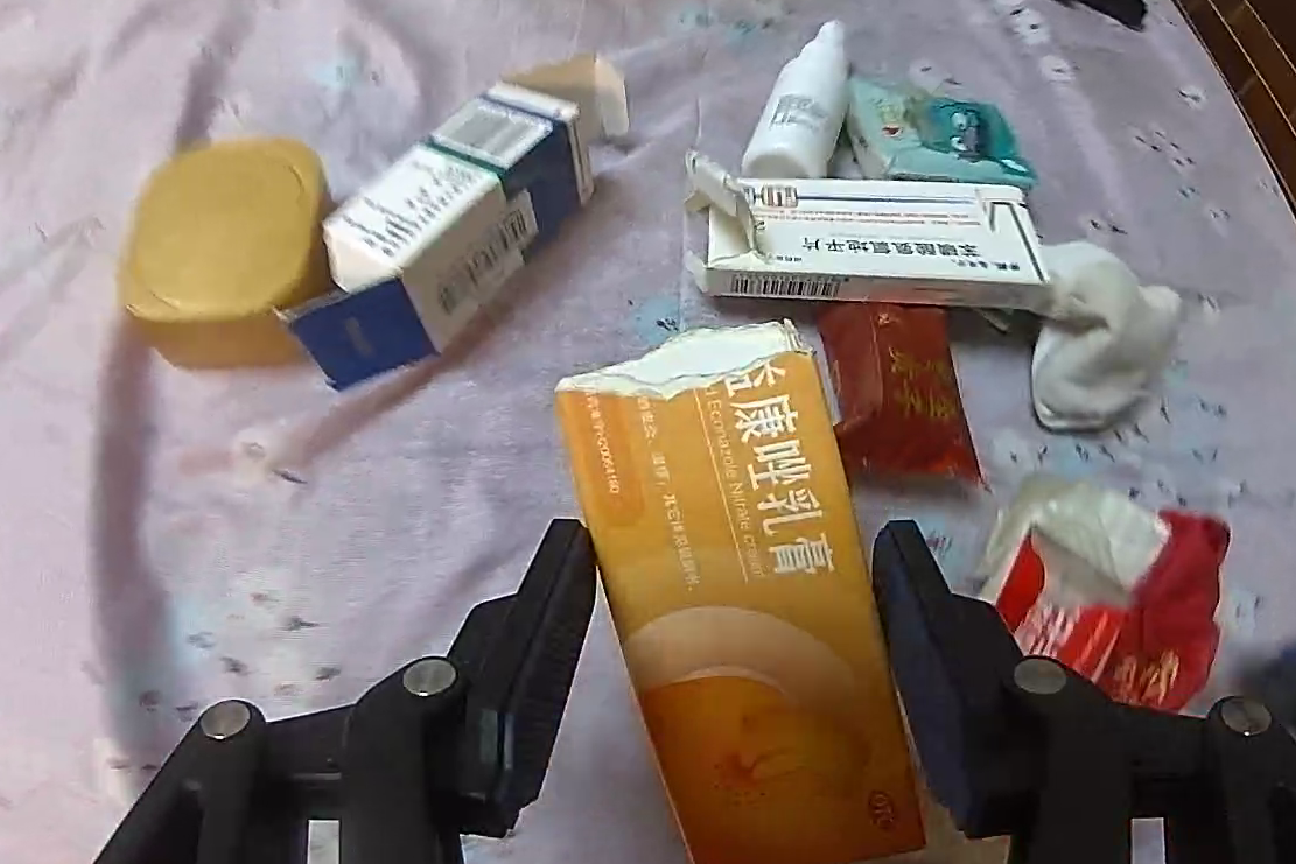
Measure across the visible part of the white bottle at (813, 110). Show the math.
Real span ≈ 2.9 cm
Opposite edges: (771, 90), (843, 124)
Span in pixels = √((843 − 771)² + (124 − 90)²) = 80 px
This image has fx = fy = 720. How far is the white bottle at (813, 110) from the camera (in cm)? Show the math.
Depth = focal length × real span ÷ span in pixels = 720 × 2.9 ÷ 80 = 26.1 cm
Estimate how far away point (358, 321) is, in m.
0.164
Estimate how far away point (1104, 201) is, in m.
0.313
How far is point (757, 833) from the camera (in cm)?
9.8
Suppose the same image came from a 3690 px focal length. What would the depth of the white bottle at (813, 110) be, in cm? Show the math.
Depth = focal length × real span ÷ span in pixels = 3690 × 2.9 ÷ 80 = 133.8 cm
